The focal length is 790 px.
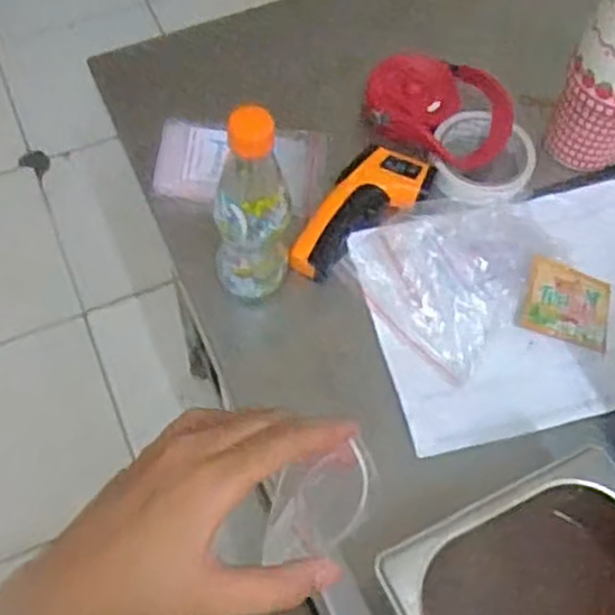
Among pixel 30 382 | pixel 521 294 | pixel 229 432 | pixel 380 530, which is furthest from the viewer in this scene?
pixel 30 382

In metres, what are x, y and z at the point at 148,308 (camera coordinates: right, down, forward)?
(-0.320, 0.002, 1.580)

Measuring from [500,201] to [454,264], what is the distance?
88mm

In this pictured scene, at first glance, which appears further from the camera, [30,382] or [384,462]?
[30,382]

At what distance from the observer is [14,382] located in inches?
62.64

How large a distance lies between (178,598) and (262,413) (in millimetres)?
88

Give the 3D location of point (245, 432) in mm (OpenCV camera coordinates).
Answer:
(-28, 57, 365)

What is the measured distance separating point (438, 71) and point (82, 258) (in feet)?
3.598

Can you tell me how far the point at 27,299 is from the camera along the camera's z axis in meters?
1.630

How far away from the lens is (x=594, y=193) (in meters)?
0.750

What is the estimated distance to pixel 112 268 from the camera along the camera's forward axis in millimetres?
1680

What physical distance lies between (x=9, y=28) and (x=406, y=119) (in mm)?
1458

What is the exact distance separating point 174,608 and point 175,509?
1.62 inches

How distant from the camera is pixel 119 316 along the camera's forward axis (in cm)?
162.9

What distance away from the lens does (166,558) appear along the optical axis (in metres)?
0.344

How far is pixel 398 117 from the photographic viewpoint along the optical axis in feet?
2.465

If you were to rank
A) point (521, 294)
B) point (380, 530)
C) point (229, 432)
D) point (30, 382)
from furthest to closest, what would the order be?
point (30, 382)
point (521, 294)
point (380, 530)
point (229, 432)

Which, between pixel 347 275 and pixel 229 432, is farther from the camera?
pixel 347 275

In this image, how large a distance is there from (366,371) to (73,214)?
120.1 cm

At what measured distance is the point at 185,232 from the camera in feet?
2.368

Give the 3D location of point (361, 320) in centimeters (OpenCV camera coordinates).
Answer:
(4.6, 1.1, 68.2)

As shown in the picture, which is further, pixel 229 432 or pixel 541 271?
pixel 541 271

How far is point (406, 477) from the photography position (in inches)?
24.80
